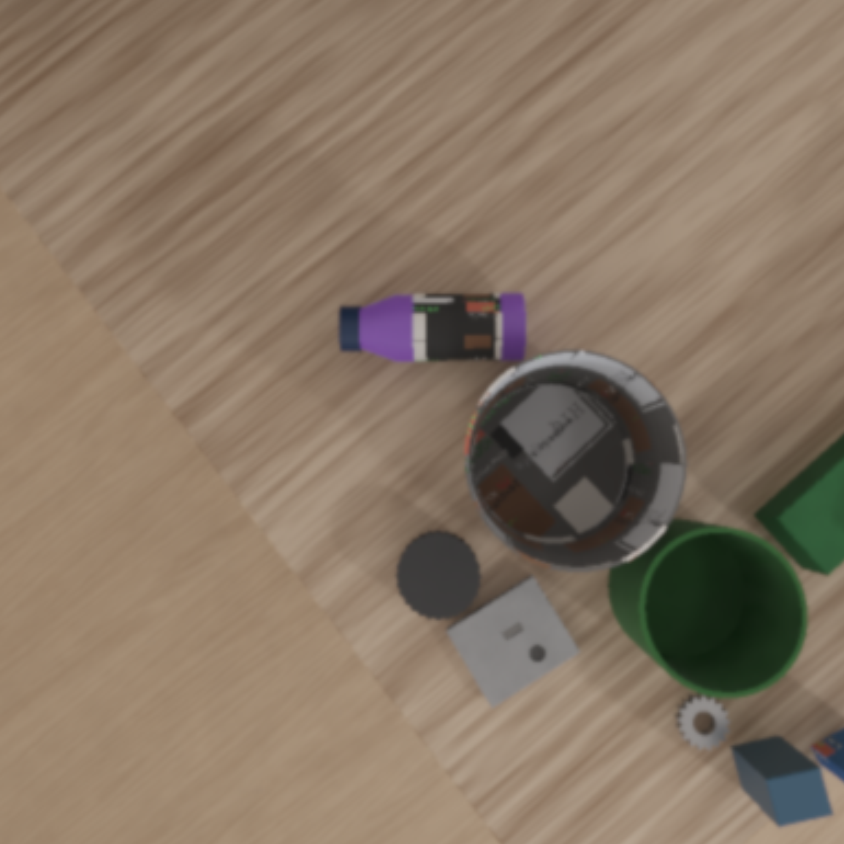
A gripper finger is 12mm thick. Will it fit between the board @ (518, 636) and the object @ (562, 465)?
Yes
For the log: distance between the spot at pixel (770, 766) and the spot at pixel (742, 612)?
About 88mm
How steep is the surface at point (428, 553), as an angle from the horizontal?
About 1°
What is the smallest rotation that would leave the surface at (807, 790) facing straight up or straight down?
About 0°
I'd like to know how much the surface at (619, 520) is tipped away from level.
About 85°
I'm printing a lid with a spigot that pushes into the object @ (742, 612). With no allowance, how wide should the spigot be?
About 83mm
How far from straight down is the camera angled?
About 3°
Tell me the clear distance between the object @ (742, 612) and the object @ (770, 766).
About 54mm
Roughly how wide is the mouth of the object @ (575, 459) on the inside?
About 113mm
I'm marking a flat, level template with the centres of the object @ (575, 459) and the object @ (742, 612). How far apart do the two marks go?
About 114mm
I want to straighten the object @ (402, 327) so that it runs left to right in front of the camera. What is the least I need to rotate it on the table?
About 0°
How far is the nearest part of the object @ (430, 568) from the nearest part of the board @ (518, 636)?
About 6mm
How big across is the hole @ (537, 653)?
About 11mm
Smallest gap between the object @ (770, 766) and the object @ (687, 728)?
About 8mm
